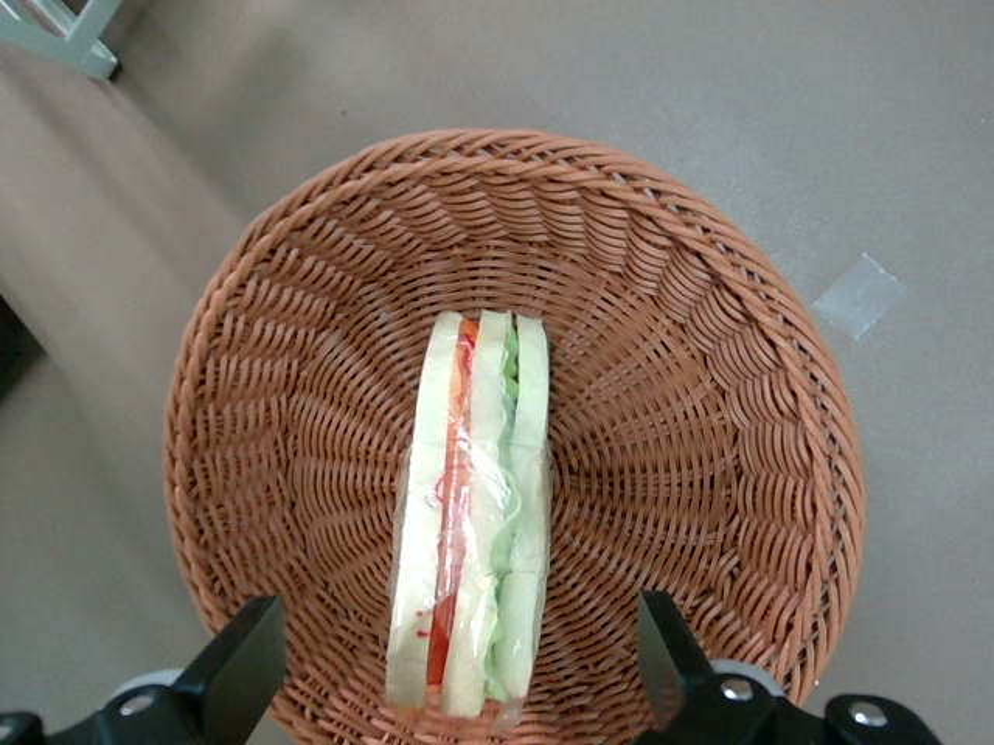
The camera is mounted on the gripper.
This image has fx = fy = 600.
What is the camera-relative position of the sandwich, in cm, with the axes x right, y down, z forward?
Answer:
(-1.1, 4.7, 20.2)
